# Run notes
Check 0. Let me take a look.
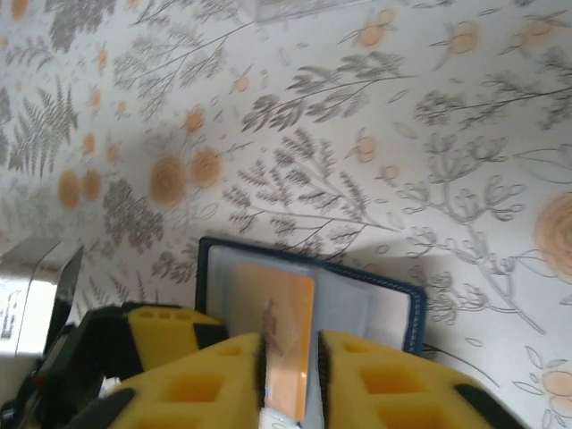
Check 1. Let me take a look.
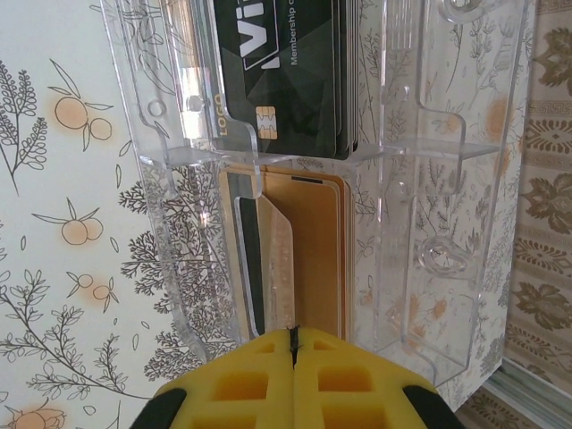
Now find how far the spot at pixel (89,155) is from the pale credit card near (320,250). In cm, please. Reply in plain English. Straight-line distance, the pale credit card near (320,250) to the spot at pixel (89,155): 9.9 cm.
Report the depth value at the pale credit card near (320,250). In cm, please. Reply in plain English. As far as I can tell, the pale credit card near (320,250) is 12.6 cm from the camera.
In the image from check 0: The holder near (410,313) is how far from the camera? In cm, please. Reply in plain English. From the lens, the holder near (410,313) is about 16.7 cm away.
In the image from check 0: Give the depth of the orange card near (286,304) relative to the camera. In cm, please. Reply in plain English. The scene depth at the orange card near (286,304) is 20.2 cm.
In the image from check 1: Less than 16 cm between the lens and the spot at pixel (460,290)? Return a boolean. false
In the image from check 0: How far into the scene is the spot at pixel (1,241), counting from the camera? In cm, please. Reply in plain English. From the lens, the spot at pixel (1,241) is about 43.1 cm away.
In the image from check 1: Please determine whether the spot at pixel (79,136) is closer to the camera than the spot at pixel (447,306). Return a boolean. true
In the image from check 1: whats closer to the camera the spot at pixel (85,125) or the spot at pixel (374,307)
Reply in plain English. Of the spot at pixel (85,125) and the spot at pixel (374,307), nearest the camera position is the spot at pixel (85,125).
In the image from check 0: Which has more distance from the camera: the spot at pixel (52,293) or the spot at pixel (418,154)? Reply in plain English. Of the two, the spot at pixel (418,154) and the spot at pixel (52,293), the farther is the spot at pixel (418,154).
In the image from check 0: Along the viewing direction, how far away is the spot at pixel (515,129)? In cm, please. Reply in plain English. Relative to the camera, the spot at pixel (515,129) sits at a depth of 15.7 cm.
